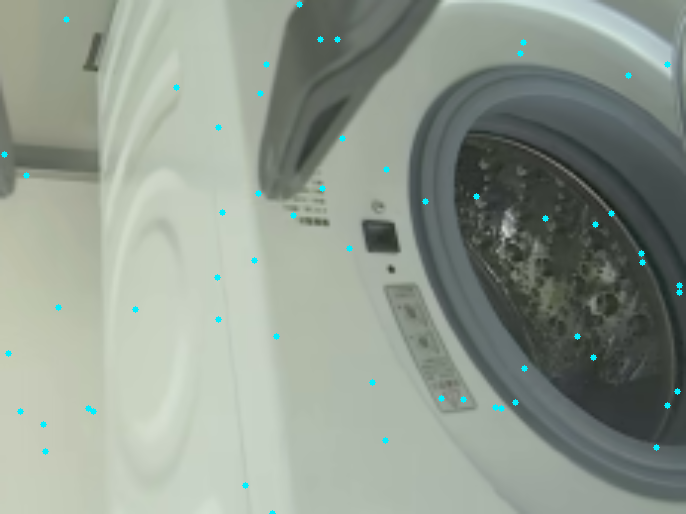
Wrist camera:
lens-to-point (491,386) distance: 40.8 centimeters
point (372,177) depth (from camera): 43.0 centimeters
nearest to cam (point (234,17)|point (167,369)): point (234,17)
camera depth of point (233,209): 37.6 centimeters
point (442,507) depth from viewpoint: 34.3 centimeters
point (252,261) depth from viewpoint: 35.2 centimeters
